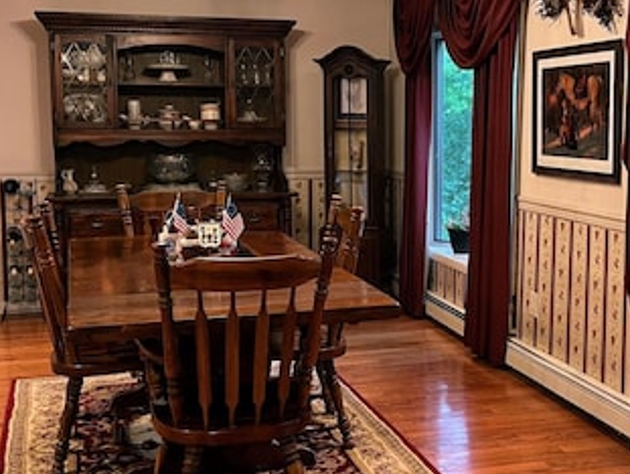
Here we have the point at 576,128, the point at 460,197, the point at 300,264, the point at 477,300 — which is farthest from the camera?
the point at 460,197

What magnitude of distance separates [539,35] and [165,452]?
2843 mm

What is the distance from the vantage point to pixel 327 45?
24.3 ft

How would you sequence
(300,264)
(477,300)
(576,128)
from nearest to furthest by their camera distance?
(300,264) < (576,128) < (477,300)

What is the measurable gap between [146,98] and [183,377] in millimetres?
4117

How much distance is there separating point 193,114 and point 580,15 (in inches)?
139

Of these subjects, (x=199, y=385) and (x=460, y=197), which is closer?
(x=199, y=385)

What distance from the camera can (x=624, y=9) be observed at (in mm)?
4020

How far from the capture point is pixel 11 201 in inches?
279

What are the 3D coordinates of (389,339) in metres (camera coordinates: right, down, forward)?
(0.48, 0.66, 6.17)

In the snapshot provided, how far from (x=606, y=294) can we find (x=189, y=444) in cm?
213

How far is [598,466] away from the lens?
3.87 metres

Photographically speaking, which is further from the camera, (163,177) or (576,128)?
(163,177)

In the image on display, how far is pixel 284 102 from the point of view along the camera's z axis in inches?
278

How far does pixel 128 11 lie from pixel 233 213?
10.7 feet

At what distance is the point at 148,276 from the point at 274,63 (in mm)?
3544

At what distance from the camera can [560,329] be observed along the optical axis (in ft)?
15.8

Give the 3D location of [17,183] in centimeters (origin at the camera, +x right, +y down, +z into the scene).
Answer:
(-206, -38, 703)

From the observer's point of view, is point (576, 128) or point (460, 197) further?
point (460, 197)

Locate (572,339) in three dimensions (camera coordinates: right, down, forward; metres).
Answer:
(1.27, 0.51, 4.67)

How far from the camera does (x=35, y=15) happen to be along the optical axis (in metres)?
6.81

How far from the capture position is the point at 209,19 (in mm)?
6886

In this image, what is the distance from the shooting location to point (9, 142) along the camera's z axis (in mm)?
7050
